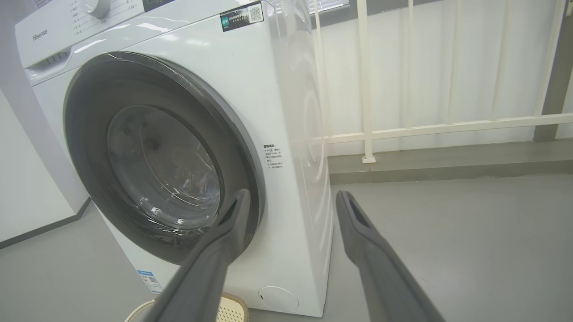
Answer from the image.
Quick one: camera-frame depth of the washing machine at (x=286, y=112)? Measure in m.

About 0.358m.

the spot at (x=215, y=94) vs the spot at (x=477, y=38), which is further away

The spot at (x=477, y=38) is farther.

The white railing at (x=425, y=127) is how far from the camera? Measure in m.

I'd say 1.025m.

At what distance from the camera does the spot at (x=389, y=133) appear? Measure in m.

The depth is 1.072m.

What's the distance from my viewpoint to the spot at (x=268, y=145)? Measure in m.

Approximately 0.376m.

